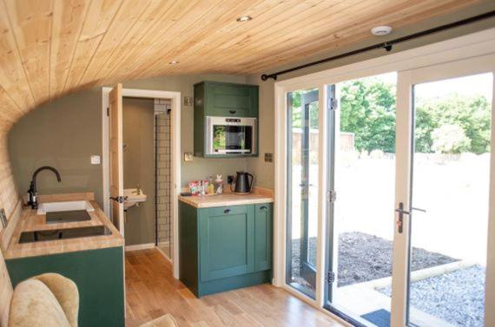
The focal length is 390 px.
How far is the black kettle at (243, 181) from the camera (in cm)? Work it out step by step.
Edge pixels: (243, 171), (243, 193)
True span ≈ 24.3 cm
Apparent span = 193 - 171 = 22 px
Depth = focal length * true span / apparent span = 390 * 24.3 / 22 = 430.8 cm
